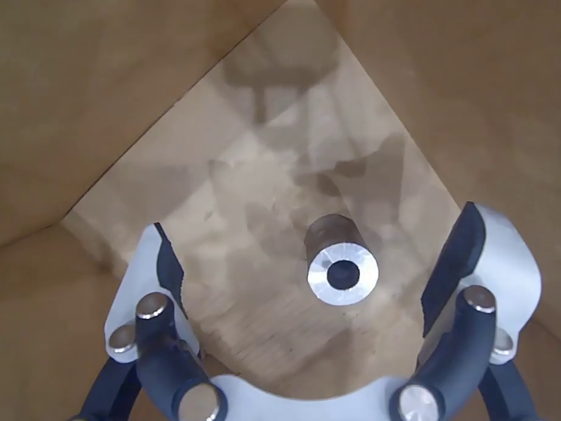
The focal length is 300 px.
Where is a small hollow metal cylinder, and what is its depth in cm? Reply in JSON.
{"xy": [342, 272], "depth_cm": 16.8}
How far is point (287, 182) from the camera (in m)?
0.195
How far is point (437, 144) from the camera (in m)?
0.166
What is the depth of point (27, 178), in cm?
12.6
